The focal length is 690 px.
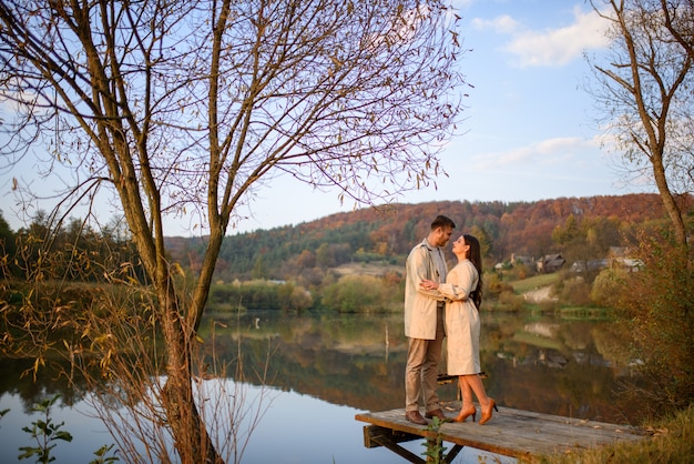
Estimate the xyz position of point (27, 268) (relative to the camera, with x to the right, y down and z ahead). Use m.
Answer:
(-2.43, 0.27, 5.23)

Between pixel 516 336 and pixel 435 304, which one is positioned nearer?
pixel 435 304

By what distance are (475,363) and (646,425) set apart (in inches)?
64.1

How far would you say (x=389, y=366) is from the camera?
2103 cm

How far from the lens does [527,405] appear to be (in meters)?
14.4

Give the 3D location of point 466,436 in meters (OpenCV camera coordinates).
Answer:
(0.99, 1.70, 5.73)

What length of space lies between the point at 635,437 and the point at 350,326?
33.5m

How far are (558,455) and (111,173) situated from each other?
164 inches

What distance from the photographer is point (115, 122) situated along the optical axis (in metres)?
5.40

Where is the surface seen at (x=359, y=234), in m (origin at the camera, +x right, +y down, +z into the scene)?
(1.10, 0.24, 59.16)

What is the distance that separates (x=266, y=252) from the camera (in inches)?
2235

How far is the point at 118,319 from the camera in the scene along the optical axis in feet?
14.3

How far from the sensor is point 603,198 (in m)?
49.7

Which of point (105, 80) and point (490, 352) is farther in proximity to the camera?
point (490, 352)

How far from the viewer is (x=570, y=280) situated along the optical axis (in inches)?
1558

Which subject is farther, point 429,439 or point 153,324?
point 429,439

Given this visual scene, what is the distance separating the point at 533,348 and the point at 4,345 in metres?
22.2

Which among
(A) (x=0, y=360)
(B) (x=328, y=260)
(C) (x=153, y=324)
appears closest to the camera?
(C) (x=153, y=324)

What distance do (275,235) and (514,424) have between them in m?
54.2

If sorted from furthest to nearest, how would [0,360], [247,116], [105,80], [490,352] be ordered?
[490,352] > [0,360] > [247,116] > [105,80]

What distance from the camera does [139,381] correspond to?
178 inches

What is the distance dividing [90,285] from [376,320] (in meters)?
40.7

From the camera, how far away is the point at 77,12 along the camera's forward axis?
5.21 meters
